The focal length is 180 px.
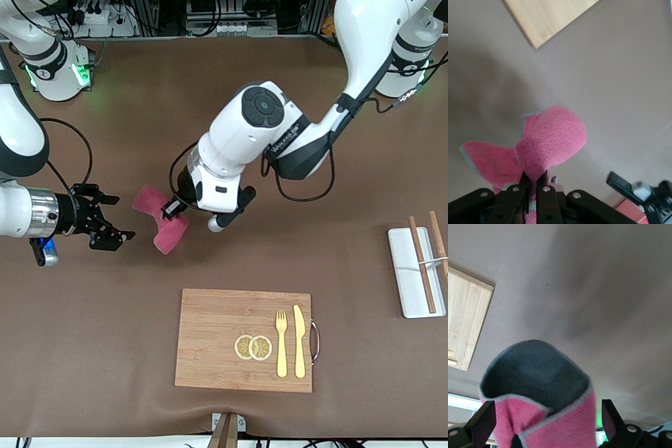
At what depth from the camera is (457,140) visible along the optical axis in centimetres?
35.4

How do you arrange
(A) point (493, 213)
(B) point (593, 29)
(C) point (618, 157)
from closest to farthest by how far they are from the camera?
(A) point (493, 213) → (B) point (593, 29) → (C) point (618, 157)

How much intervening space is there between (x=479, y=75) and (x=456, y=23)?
0.090 m

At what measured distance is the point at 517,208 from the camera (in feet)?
0.303

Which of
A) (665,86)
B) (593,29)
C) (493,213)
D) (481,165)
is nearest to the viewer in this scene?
(493,213)

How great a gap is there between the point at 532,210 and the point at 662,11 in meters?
0.535

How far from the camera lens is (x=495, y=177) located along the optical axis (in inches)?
6.18

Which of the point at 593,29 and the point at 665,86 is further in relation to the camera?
the point at 665,86

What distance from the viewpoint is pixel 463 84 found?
317 mm

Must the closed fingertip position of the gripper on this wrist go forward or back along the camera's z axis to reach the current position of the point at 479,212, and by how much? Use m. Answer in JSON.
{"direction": "back", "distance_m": 0.060}

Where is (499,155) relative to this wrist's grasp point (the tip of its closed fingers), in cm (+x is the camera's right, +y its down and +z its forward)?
(-3.8, -2.1, 1.3)

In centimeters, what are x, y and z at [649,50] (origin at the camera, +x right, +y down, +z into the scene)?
(23.7, -16.5, 49.9)

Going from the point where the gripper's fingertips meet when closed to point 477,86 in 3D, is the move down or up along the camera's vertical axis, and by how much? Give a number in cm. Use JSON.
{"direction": "up", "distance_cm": 11.3}

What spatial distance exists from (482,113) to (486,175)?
0.225m

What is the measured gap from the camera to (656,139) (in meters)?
0.721

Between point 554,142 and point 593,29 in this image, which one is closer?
point 554,142

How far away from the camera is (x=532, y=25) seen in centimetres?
32.3

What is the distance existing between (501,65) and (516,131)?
15.3 cm

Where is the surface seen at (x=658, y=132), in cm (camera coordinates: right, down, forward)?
(36.9, 7.6, 70.2)

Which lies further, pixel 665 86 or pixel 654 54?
pixel 665 86

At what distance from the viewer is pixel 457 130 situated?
0.347 m

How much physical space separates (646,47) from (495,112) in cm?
41.9

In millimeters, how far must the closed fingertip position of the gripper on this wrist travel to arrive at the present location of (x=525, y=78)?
250

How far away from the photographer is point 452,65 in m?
0.297

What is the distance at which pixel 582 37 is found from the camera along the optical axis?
390mm

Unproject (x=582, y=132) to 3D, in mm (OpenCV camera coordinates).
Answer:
(19, 17, 152)

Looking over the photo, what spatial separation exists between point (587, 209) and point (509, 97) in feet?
1.010
